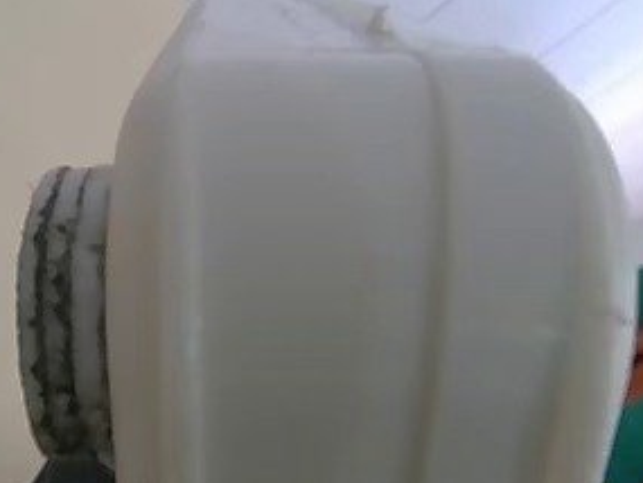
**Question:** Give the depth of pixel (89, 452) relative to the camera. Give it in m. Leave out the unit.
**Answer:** 0.063

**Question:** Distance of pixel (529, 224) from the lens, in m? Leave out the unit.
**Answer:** 0.060

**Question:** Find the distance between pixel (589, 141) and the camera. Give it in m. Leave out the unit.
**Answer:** 0.064

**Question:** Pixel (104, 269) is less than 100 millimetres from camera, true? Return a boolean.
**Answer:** true

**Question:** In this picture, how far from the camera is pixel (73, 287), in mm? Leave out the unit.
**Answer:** 62

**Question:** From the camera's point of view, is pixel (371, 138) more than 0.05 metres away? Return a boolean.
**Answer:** true

